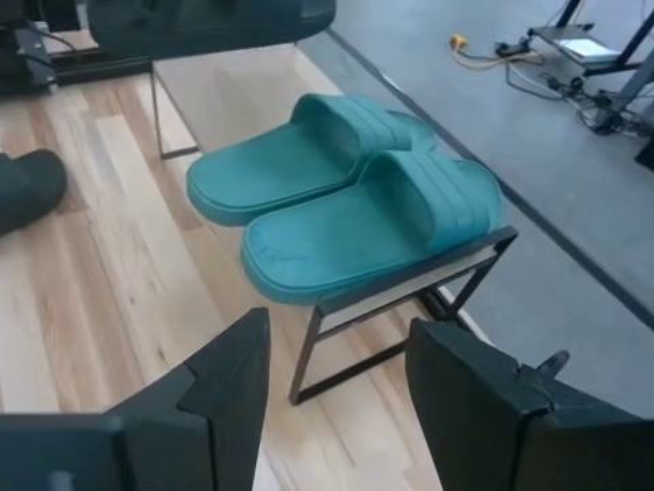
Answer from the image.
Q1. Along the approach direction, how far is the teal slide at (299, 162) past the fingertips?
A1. Roughly 318 mm ahead of the tips.

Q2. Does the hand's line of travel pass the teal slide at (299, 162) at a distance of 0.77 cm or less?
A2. No.

